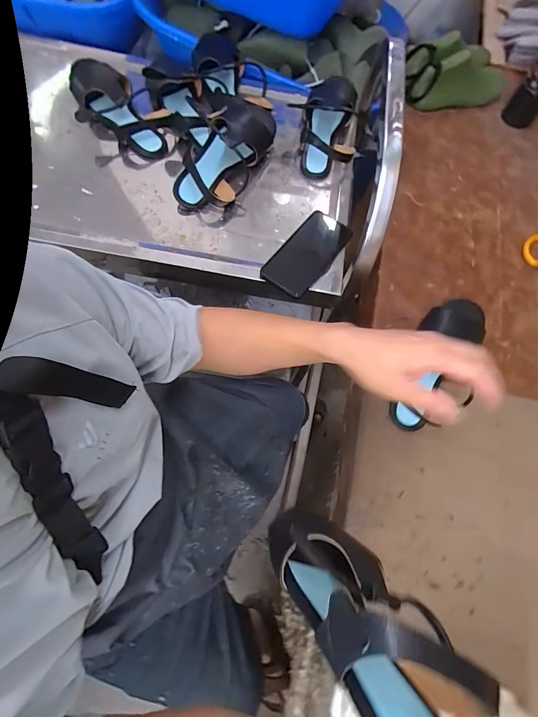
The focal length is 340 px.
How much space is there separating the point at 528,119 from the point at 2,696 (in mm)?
1152

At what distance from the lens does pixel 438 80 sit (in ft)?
2.343

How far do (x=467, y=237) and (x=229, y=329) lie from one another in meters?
0.501

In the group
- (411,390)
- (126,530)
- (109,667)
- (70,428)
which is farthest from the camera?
(109,667)

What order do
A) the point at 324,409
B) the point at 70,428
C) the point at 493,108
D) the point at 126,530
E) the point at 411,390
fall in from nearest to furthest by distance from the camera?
the point at 70,428 → the point at 411,390 → the point at 126,530 → the point at 493,108 → the point at 324,409

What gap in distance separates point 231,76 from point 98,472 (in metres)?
0.749

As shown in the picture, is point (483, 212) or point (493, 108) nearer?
point (483, 212)

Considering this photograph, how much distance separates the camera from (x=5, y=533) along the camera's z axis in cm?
21.7

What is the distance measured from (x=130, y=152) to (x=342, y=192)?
388mm

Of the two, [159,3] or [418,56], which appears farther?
[159,3]

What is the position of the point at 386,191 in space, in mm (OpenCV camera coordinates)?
(155, -220, 450)

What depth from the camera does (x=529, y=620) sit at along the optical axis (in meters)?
0.418

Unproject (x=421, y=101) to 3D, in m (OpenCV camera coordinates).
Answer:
(0.327, -0.551, 0.732)

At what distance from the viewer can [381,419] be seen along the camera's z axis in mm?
491

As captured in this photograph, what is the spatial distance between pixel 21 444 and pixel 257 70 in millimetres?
791

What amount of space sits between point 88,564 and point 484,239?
2.490ft

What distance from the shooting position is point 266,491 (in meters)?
0.703

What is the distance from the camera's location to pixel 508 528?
0.460 metres

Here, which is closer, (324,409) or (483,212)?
(483,212)

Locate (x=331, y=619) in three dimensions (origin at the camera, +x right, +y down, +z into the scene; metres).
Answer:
(0.036, 0.152, 0.200)

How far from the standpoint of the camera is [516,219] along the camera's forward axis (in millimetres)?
654

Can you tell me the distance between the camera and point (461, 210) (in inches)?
25.84

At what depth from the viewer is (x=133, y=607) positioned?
18.92 inches
